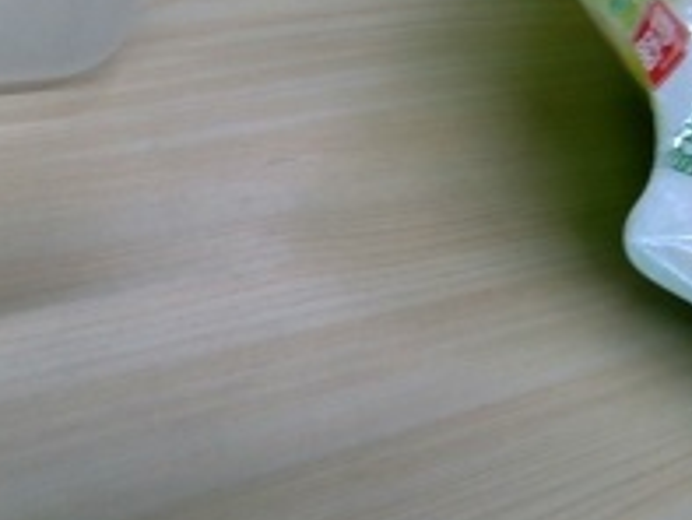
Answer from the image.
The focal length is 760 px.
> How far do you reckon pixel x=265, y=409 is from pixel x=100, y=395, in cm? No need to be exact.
Around 3 cm, point to point.
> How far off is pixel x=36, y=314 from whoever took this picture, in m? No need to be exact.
Somewhere near 0.15 m.
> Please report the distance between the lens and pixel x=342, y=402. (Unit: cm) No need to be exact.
I'd estimate 17 cm.
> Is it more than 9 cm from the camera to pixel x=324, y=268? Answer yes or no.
Yes.
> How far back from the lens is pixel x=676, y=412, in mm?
Estimated at 206 mm.
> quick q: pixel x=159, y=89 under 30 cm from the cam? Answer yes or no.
Yes.
